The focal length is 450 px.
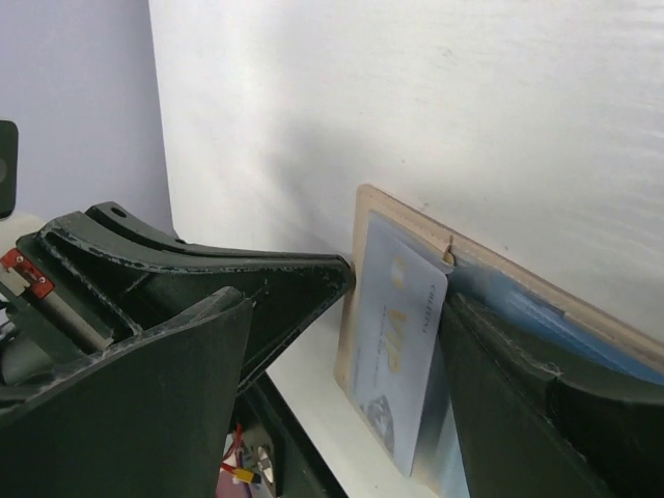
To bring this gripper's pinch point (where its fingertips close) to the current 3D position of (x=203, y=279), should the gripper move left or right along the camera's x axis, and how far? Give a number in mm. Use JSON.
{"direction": "left", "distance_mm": 58}

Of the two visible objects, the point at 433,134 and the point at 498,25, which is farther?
the point at 433,134

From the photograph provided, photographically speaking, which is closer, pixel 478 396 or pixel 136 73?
pixel 478 396

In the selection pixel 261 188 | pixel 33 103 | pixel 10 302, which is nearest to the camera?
pixel 10 302

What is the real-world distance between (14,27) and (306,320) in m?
0.51

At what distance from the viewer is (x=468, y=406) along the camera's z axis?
112mm

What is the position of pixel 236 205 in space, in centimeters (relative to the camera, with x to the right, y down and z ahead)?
(-7.2, -3.2, 34.0)

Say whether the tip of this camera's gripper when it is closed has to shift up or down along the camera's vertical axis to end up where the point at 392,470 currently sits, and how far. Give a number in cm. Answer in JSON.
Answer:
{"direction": "down", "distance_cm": 8.8}

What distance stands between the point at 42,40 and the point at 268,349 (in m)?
0.50

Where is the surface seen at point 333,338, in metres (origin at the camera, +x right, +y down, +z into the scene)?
(0.001, 0.048, 0.240)

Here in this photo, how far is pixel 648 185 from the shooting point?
9.4 centimetres

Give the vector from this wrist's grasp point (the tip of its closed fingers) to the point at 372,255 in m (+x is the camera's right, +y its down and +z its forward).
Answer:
(0.014, -0.015, 0.037)

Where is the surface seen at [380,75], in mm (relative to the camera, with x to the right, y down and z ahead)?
(18, -65, 166)

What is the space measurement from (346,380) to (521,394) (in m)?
0.16

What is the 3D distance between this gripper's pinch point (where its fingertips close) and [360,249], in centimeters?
5.2

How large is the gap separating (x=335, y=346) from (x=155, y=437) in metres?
0.16

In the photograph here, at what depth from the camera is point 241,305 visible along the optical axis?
0.461ft

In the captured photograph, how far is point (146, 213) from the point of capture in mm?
619

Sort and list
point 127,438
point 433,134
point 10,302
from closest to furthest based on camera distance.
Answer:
point 127,438, point 433,134, point 10,302

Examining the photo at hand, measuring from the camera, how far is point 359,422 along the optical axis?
234 mm

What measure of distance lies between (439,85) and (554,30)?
4.1 cm

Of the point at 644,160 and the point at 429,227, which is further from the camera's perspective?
the point at 429,227

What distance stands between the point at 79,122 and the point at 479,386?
0.58 metres

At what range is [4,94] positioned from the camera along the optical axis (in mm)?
500

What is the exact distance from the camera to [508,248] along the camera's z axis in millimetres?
130

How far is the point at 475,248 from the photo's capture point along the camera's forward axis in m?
0.14

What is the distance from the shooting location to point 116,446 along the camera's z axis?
6.8 centimetres
